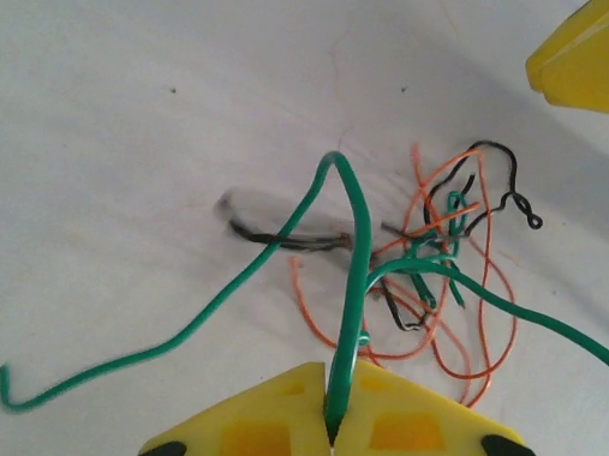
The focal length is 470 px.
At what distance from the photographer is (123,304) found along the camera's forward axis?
17.3 centimetres

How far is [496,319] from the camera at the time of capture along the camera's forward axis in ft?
0.765

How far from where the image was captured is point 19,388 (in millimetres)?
154

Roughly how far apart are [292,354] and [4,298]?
0.103m

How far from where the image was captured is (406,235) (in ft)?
0.747

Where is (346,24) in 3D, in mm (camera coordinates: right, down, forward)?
(24, -116, 265)

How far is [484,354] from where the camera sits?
0.223 metres

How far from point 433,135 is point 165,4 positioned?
0.153 meters

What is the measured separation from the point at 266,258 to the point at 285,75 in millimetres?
98

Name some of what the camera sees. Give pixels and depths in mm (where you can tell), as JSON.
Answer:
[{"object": "green cable", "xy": [356, 274]}, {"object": "knot", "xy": [452, 250], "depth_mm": 237}]

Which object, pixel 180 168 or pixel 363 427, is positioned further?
pixel 180 168

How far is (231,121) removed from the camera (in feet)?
0.706

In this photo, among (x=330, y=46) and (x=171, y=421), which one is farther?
(x=330, y=46)

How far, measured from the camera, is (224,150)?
209mm

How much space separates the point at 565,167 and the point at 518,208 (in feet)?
0.200

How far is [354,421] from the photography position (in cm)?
7.0

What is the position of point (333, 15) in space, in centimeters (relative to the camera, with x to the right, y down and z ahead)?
(1.7, -12.1, 26.4)

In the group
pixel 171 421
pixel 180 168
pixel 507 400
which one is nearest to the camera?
pixel 171 421
